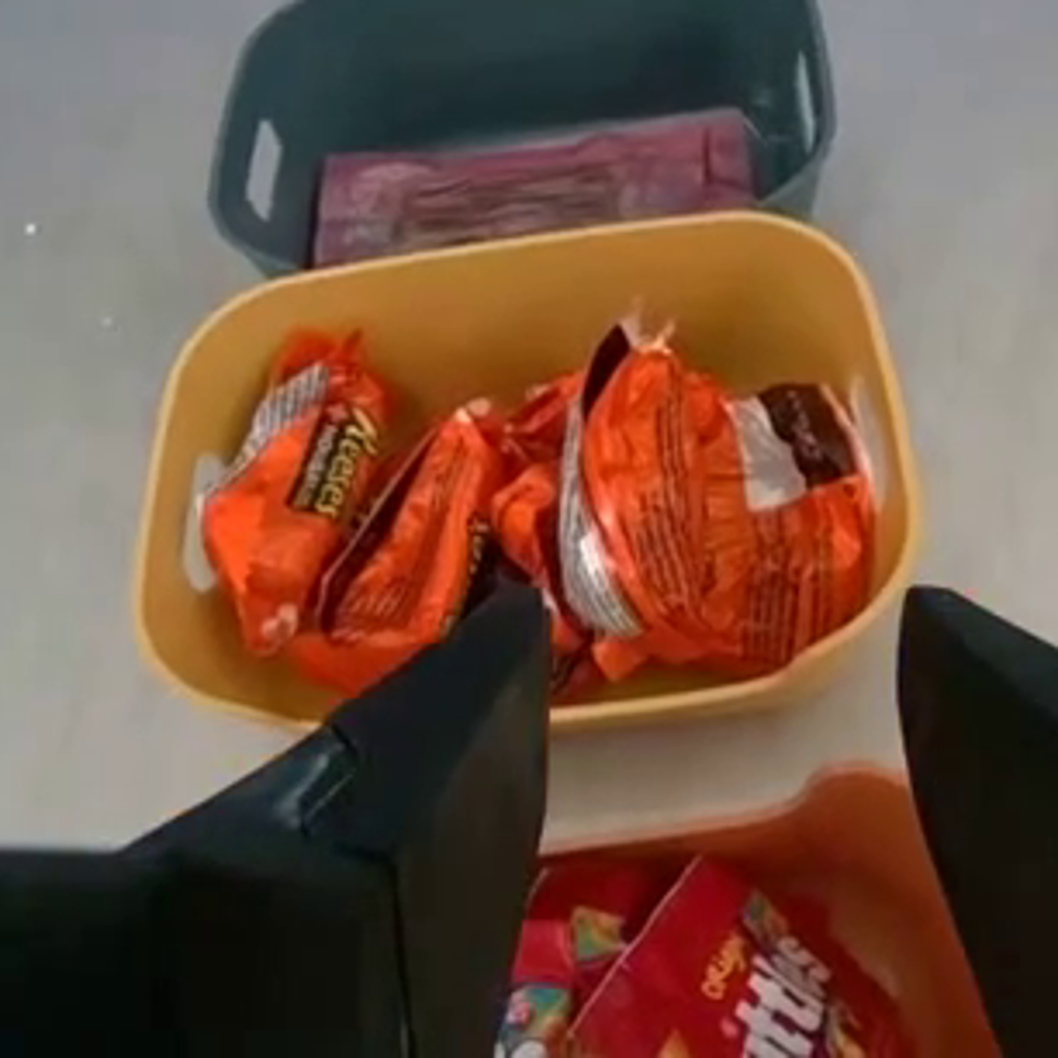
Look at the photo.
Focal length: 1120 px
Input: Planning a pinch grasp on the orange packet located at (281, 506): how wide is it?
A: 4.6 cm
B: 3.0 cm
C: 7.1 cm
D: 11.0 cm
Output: B
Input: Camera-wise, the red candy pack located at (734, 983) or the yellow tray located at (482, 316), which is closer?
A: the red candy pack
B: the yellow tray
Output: A
